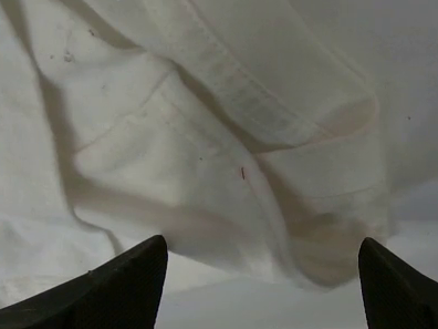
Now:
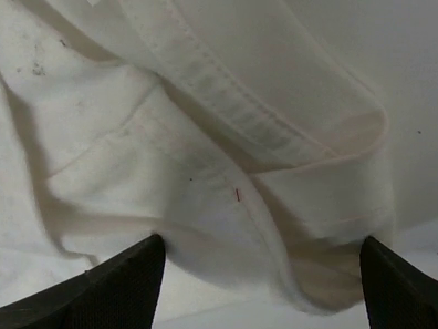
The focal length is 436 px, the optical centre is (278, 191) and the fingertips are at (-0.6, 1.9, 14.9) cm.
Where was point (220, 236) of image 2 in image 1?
[226, 213]
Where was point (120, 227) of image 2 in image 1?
[136, 203]
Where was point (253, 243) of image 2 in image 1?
[257, 220]
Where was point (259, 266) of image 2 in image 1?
[262, 244]
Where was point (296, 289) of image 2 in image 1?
[296, 267]
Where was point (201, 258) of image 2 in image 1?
[208, 237]
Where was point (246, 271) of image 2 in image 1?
[249, 249]
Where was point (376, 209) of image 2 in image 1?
[370, 187]
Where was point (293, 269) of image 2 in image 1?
[293, 247]
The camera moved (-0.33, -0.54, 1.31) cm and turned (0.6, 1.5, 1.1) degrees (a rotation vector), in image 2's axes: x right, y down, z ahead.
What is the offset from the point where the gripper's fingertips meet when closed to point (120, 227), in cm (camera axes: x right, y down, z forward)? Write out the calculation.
Match in image 1: (136, 203)
Lens distortion: small, but the shift is too small to rely on once the turn is undone
Estimated depth ≈ 14.2 cm
Right of the camera = (x - centre x) × depth / focal length = (120 - 278) × 14.2 / 436 = -5.1 cm
Down from the camera = (y - centre y) × depth / focal length = (227 - 191) × 14.2 / 436 = 1.2 cm
Offset = (right, down, depth) - fingertips = (-5.1, 1.2, 14.2) - (-0.6, 1.9, 14.9) = (-4.5, -0.7, -0.7) cm
Would closing now pinch that exact spot? maybe
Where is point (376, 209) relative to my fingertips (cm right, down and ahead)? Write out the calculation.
Match in image 1: (370, 187)
Lens distortion: small
With the camera's turn undone = (370, 187) rotated by (-0.6, -1.5, -1.1) degrees = (358, 190)
Disparity in y = 190 - 209 = -19 px
Pixels from centre = 190 - 191 = -1 px
Depth = (focal length × move down - pixels from centre × move ahead) / disparity = (436 × (-0.54) - (-1) × 1.31) / (-19) = (-235.44 - (-1.31)) / (-19) = -234.13 / (-19) = 12.3 cm
Right of the camera = (x - centre x) × depth / focal length = (376 - 278) × 12.3 / 436 = 2.8 cm
Down from the camera = (y - centre y) × depth / focal length = (209 - 191) × 12.3 / 436 = 0.5 cm
Offset = (right, down, depth) - fingertips = (2.8, 0.5, 12.3) - (-0.6, 1.9, 14.9) = (3.4, -1.4, -2.6) cm
Would closing now pinch that exact spot? no
